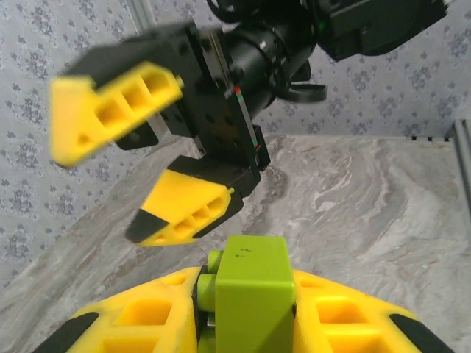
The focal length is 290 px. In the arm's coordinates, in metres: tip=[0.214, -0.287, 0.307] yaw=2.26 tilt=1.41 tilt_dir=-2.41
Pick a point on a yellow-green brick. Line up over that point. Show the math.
Yellow-green brick: pixel (250, 283)
Going straight down, the gripper lands at: (243, 285)
Gap right in the image ~ 0.007 m
Gap up in the image ~ -0.014 m
Image right, in the arm's axes = (cos(yaw), sin(yaw)) = (cos(2.26), sin(2.26)) = (-0.636, 0.772)
Image up, in the arm's axes = (-sin(yaw), cos(yaw)) = (-0.772, -0.636)
Move = gap right * image right + gap up * image up = 0.007 * (-0.636, 0.772) + (-0.014) * (-0.772, -0.636) = (0.006, 0.014) m
Target = tip + move = (0.214, -0.287) + (0.006, 0.014) = (0.220, -0.273) m
Distance to move = sqrt(0.006**2 + 0.014**2) = 0.015 m
Lined up before moving (within 0.02 m)? 0.015 < 0.02, so yes
